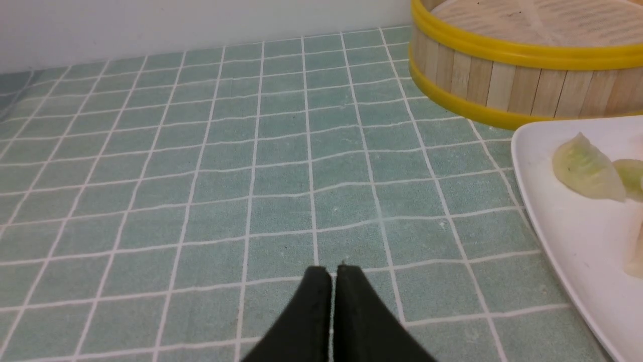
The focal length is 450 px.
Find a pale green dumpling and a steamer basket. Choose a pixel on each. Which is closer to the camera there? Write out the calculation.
Pale green dumpling: pixel (585, 172), depth ≈ 30.6 cm
Steamer basket: pixel (519, 62), depth ≈ 34.7 cm
Compare the depths: 30.6 < 34.7
Answer: pale green dumpling
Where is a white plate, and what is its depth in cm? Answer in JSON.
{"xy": [585, 228], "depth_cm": 29.0}
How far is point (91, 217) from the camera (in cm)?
34.9
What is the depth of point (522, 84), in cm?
35.7
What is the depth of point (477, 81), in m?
0.38
